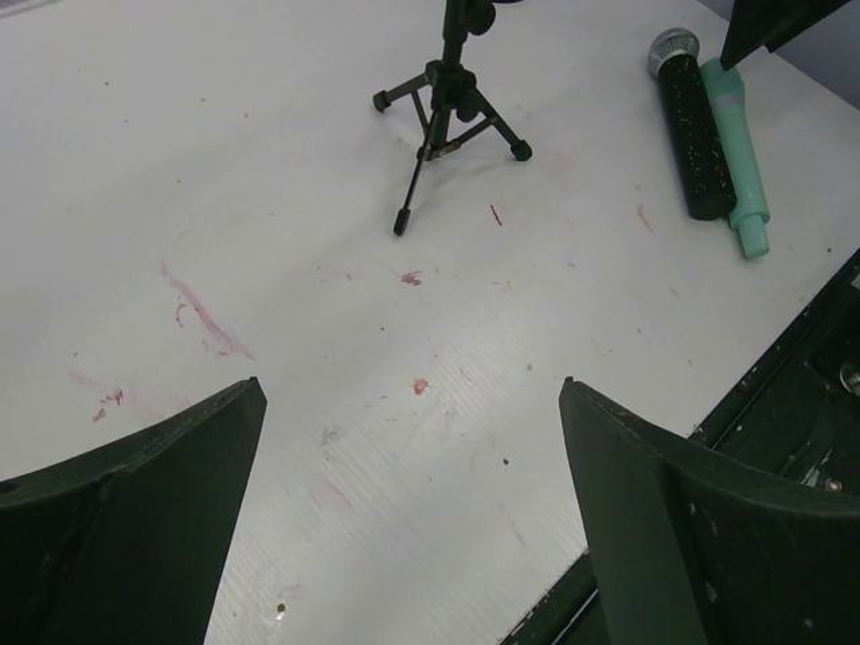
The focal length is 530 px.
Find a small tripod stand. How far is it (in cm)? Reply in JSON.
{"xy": [473, 104], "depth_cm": 40.9}
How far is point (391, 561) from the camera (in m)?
0.33
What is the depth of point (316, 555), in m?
0.33
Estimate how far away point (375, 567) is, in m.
0.33
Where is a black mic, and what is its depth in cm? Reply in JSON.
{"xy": [700, 157], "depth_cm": 49.5}
